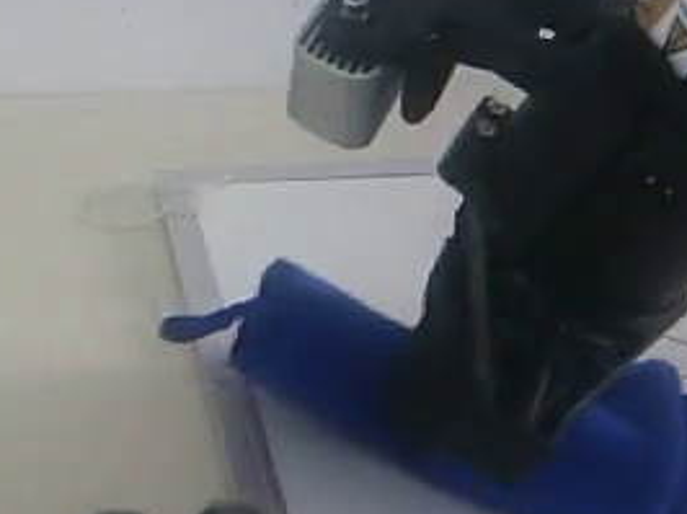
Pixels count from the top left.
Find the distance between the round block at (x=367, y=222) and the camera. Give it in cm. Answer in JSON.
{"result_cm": null}
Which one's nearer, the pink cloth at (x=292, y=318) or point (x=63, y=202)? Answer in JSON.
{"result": null}
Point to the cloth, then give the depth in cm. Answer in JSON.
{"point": [613, 466], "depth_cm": 38.9}
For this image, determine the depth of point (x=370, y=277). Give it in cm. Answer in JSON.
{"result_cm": 52.8}
